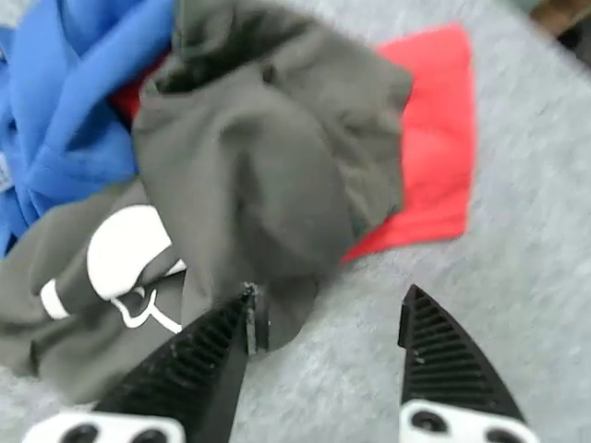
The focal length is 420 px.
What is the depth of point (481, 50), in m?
0.262
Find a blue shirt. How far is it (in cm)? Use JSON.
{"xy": [55, 92], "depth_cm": 15.5}
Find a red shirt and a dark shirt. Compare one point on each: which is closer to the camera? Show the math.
Red shirt: at (434, 149), depth ≈ 22.4 cm
Dark shirt: at (269, 157), depth ≈ 14.7 cm
Depths: 14.7 < 22.4
Closer to the camera: dark shirt
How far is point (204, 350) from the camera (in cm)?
9.9
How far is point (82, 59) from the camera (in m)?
0.161
